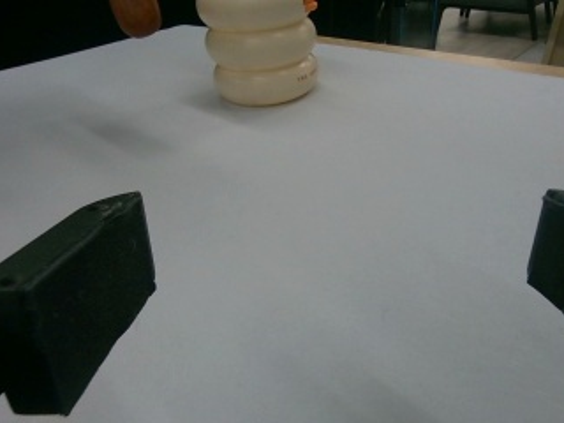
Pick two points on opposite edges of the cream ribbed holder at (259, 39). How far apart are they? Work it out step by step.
Actual span ≈ 9.1 cm
Edges: (208, 52), (311, 52)
Span in pixels = 311 - 208 = 103 px
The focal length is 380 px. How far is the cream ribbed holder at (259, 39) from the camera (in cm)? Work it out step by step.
Distance = focal length × actual span / span in pixels = 380 × 9.1 / 103 = 33.6 cm
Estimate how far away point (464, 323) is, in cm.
15.6
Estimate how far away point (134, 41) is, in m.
0.620
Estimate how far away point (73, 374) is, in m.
0.063
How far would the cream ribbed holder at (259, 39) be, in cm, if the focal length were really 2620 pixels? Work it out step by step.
Distance = focal length × actual span / span in pixels = 2620 × 9.1 / 103 = 231.5 cm
